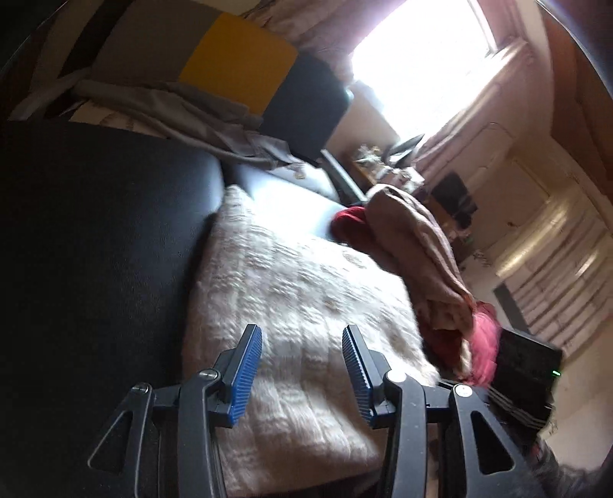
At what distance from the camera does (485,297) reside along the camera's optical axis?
92.49 inches

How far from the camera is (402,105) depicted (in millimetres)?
1313

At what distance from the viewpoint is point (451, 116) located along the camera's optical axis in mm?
1288

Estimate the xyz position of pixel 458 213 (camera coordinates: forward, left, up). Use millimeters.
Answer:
(2414, -1917, 641)

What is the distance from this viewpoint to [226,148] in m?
0.64

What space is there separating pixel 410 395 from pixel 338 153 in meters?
1.63

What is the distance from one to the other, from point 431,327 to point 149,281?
19.17 inches

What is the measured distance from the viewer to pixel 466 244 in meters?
2.60

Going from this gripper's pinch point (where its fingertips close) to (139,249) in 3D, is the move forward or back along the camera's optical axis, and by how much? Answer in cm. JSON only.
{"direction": "forward", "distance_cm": 6.8}

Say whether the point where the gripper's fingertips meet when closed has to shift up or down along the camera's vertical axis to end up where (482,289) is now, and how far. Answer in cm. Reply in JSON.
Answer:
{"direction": "down", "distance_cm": 27.2}

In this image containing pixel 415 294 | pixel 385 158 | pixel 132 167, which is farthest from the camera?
pixel 385 158

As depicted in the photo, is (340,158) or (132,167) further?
(340,158)

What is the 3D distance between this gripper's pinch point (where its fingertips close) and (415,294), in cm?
37.7

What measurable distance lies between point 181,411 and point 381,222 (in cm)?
46.6

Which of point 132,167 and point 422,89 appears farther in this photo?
point 422,89

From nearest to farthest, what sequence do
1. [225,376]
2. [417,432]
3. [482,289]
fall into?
[417,432] → [225,376] → [482,289]

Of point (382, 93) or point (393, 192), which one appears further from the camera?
point (382, 93)

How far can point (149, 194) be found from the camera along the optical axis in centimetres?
24.3

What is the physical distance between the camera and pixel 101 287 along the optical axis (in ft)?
0.49

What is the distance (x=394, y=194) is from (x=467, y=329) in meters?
0.33

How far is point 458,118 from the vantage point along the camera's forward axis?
1.27 metres

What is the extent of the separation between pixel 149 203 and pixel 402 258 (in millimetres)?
439

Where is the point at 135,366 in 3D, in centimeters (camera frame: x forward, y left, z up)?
(13.9, 13.0, -7.8)

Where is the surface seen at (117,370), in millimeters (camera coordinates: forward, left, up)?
(126, 141, -80)

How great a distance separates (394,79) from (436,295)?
1.50 metres

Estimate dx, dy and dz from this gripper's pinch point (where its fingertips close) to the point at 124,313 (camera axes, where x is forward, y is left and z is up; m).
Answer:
(0.026, 0.150, -0.005)

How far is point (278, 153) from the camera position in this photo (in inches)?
31.39
